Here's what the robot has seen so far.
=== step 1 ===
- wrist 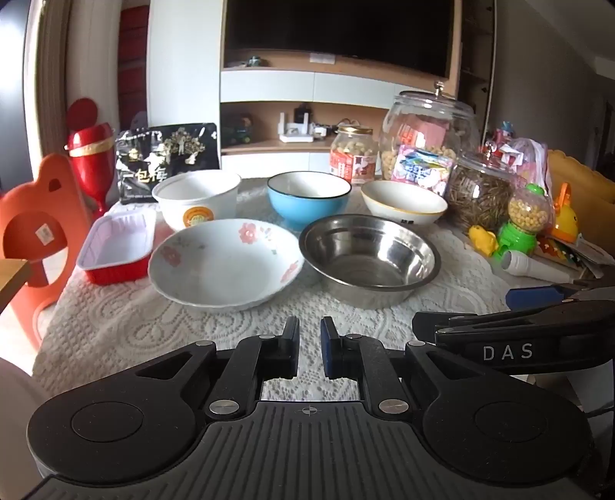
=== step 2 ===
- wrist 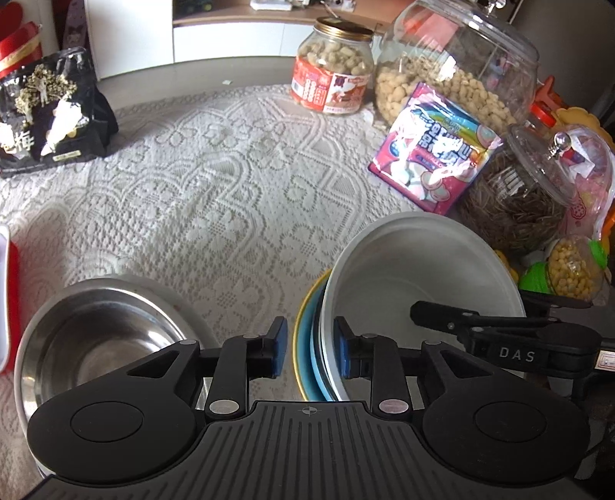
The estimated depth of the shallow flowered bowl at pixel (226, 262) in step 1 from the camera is 381 mm.
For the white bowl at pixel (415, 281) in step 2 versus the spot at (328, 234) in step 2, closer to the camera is the white bowl at pixel (415, 281) in step 2.
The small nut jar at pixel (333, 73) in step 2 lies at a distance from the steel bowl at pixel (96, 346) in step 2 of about 429 mm.
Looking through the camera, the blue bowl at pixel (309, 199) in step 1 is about 413 mm away.
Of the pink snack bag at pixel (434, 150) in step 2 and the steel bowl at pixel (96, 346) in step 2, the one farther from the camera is the pink snack bag.
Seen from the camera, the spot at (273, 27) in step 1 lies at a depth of 1404 mm.
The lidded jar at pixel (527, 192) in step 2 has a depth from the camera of 254 mm.
